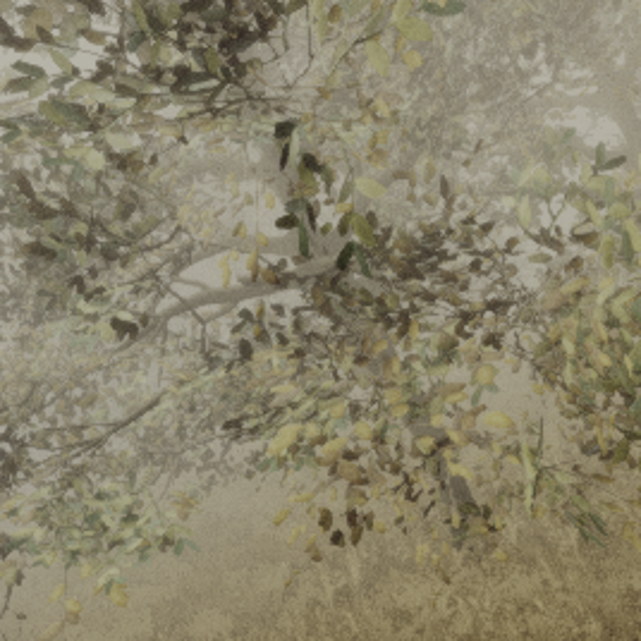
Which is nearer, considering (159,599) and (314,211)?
(314,211)

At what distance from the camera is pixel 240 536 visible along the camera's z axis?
15.0 meters

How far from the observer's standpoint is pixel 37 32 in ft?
13.5

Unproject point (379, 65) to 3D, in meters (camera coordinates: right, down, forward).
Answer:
(0.25, -1.15, 3.39)

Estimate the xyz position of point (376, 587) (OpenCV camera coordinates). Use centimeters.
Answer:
(64, 326, 980)

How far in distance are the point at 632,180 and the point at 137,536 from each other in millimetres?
4883

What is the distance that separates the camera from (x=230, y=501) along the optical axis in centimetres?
1853

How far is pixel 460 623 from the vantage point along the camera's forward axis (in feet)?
24.3

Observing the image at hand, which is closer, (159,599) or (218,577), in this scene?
(159,599)

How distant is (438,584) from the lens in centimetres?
837

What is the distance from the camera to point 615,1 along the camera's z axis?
9.35m

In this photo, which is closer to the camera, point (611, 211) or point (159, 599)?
point (611, 211)

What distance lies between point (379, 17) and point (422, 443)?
10.2 ft

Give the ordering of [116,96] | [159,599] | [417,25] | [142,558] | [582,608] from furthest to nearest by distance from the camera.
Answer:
[159,599]
[582,608]
[142,558]
[116,96]
[417,25]

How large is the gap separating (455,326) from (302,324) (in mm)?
1184

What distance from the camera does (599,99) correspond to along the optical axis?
12794 mm

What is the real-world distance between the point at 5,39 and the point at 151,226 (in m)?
2.45

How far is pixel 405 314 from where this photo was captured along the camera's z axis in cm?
566

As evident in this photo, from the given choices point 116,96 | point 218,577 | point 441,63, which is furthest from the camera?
point 218,577

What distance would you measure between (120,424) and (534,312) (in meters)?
4.51

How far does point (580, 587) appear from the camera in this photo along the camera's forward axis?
7.26 meters

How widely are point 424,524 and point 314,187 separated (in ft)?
24.5

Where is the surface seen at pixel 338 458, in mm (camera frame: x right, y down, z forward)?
(92, 895, 5188)
